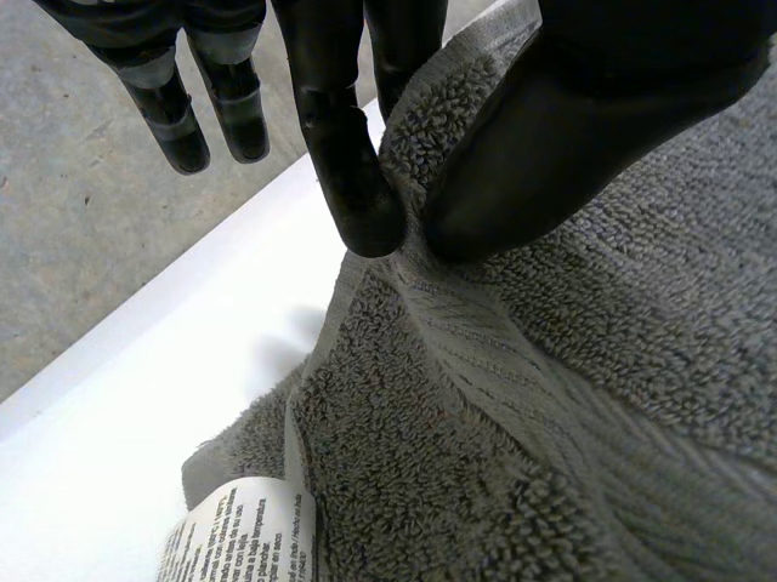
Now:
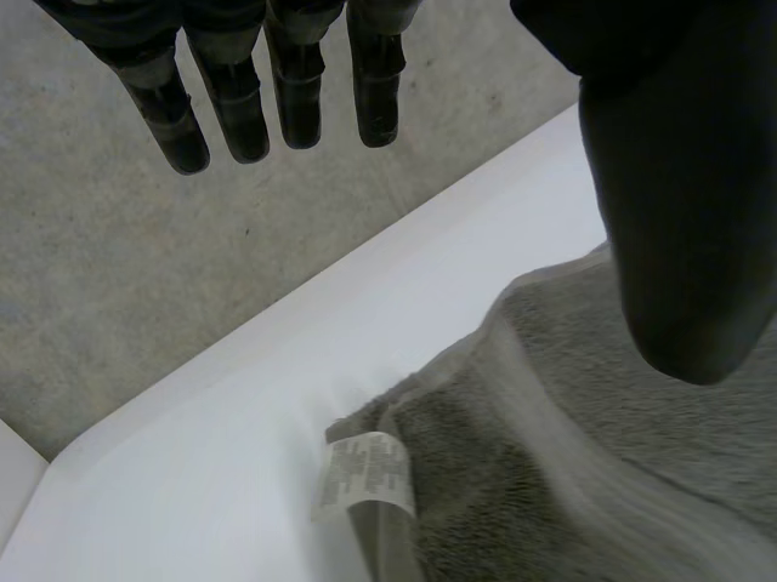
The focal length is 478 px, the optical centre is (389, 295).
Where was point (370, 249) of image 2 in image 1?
[255, 205]
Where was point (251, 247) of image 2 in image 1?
[97, 220]
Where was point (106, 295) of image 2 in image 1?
out of view
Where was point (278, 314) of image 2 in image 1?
[145, 301]
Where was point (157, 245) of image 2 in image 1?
out of view
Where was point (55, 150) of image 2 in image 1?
out of view
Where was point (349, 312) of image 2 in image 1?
[228, 283]
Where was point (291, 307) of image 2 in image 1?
[161, 289]
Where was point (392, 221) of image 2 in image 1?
[280, 170]
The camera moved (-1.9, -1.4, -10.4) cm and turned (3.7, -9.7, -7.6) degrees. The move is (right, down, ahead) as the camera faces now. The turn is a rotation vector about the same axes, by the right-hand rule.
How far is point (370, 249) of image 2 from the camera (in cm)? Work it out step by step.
Same point in image 1: (255, 205)
Lens distortion: small
Corrected for the turn = (255, 205) rotated by (-3.7, 9.7, 7.6) degrees = (350, 228)
Disparity in y = 228 - 249 = -21 px
Pixels from centre = 228 - 295 = -67 px
Depth = (focal length * move down - pixels from centre * move ahead) / disparity = (478 * (-1.4) - (-67) * (-10.4)) / (-21) = (-669.2 - 696.8) / (-21) = -1366 / (-21) = 65.0 cm
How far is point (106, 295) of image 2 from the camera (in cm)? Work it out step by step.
Same point in image 1: out of view, so can't triangulate
Estimated depth ~ 58.2 cm
